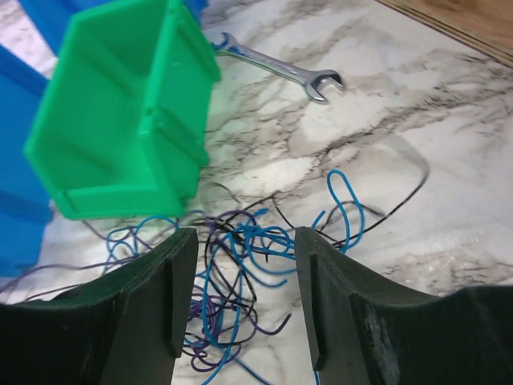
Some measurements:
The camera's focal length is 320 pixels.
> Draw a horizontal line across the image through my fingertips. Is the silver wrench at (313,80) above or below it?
above
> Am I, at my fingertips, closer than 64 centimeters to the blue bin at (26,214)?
yep
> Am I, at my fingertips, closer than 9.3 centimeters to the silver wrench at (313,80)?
nope
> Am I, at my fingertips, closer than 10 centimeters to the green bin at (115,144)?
nope
